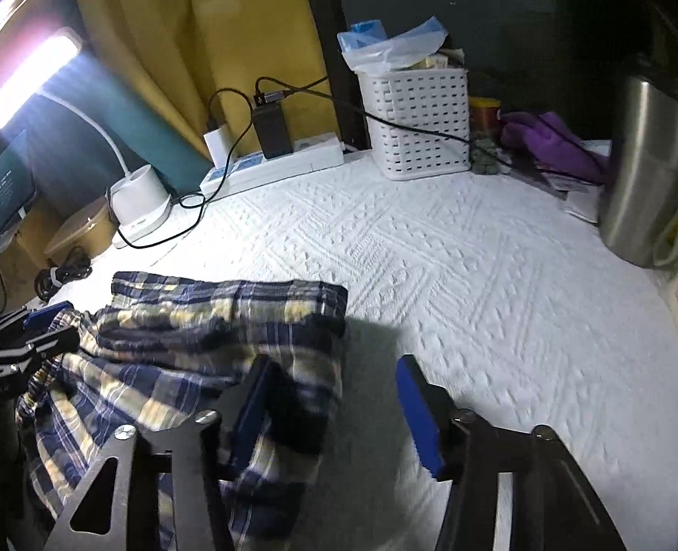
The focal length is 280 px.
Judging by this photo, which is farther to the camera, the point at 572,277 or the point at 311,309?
the point at 572,277

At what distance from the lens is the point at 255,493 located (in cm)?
7.7

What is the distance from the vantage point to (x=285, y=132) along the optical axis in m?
0.308

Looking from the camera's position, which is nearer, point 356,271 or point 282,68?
point 356,271

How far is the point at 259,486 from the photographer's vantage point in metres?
0.079

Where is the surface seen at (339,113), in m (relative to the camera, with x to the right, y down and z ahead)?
(0.001, -0.214, 0.331)

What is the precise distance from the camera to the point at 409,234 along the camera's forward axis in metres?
0.220

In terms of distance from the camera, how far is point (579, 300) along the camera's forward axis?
0.143 metres

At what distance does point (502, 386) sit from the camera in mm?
125

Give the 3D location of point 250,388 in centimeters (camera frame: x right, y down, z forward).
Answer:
(-3.0, 3.8, 8.7)

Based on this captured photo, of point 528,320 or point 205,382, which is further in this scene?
point 528,320

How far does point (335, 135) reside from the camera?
1.131ft

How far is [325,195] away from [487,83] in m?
0.271

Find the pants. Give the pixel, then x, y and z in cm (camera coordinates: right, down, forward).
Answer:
(191, 343), at (-7.0, 3.1, 11.9)

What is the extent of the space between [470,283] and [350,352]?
0.092 metres

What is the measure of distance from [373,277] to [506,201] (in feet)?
0.506

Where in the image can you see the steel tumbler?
(646, 173)

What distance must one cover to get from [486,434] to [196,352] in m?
0.124

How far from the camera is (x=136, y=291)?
0.216 meters
